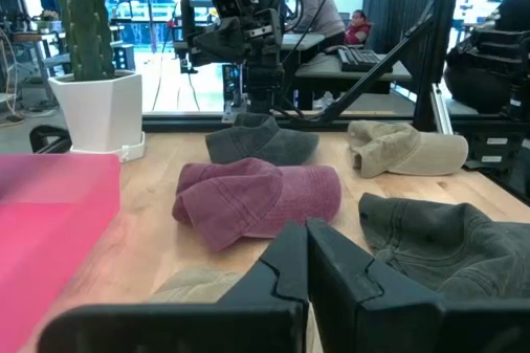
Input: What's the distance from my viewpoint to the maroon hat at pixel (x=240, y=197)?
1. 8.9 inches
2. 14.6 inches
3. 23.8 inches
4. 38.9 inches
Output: 2. 14.6 inches
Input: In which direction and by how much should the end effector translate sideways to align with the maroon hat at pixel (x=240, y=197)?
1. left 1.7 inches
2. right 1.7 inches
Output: 1. left 1.7 inches
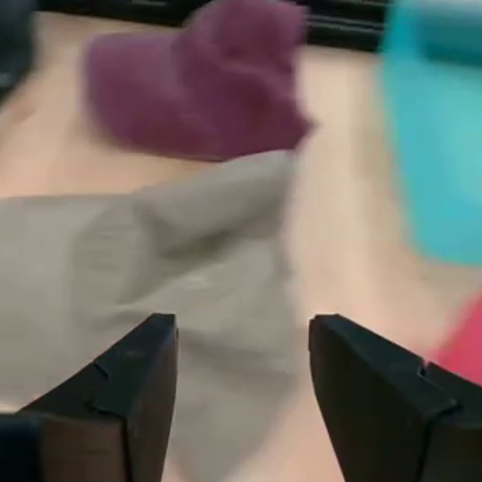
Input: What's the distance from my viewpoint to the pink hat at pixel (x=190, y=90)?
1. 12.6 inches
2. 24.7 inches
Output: 1. 12.6 inches
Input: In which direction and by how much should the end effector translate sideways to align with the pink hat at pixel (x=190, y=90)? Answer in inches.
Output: Left 0.8 inches.
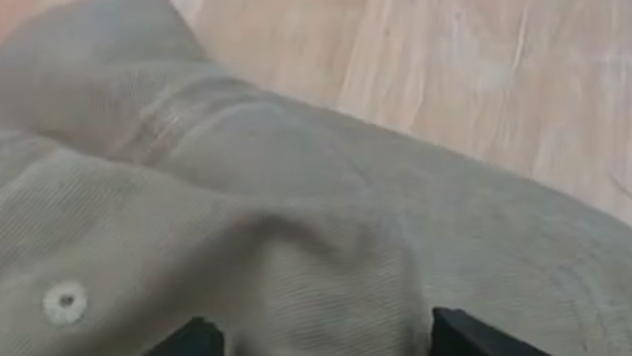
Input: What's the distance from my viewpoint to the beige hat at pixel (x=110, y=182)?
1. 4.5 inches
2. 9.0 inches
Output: 1. 4.5 inches
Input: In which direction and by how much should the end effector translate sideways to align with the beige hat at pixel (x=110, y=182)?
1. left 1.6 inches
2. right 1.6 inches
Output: 1. left 1.6 inches
